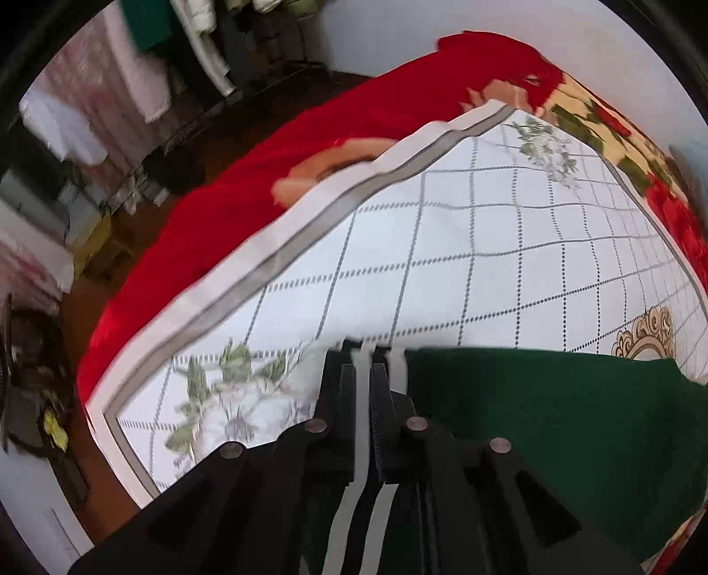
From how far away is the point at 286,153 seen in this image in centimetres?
26.5

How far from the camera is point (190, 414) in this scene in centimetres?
17.7

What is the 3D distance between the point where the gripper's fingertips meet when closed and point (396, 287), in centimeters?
10.4

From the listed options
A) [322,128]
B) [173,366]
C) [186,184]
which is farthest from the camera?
[186,184]

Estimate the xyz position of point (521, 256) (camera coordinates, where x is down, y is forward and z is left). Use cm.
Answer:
(-4.3, 22.4, -16.1)

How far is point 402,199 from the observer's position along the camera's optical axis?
24.3cm

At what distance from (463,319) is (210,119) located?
4.978ft

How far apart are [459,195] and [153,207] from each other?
121.6 centimetres

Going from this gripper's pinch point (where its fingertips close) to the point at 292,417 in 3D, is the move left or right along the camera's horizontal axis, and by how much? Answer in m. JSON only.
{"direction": "left", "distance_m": 0.046}

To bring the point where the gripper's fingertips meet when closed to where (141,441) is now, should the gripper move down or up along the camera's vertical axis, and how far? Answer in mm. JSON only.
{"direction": "down", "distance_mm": 96}

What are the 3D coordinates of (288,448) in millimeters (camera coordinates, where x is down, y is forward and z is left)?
(41, 66, 18)

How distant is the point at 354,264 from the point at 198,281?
0.461 feet

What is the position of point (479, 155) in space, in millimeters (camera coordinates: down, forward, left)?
(-173, 264, -148)

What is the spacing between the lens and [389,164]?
0.257 meters

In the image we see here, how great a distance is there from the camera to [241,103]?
1075 millimetres

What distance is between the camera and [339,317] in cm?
21.1

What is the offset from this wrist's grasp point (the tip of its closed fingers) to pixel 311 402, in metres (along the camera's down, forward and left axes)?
(0.040, 0.058, 0.032)

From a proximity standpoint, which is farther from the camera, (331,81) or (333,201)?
(331,81)

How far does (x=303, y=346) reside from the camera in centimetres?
20.3

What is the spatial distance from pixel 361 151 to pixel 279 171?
0.299 ft

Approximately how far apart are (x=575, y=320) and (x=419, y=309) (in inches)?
6.41

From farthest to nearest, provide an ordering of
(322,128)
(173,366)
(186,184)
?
(186,184) → (322,128) → (173,366)

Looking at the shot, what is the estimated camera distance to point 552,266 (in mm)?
219

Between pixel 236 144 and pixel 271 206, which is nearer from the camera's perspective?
pixel 271 206

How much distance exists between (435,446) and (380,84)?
1.498ft

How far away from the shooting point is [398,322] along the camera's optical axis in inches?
8.20
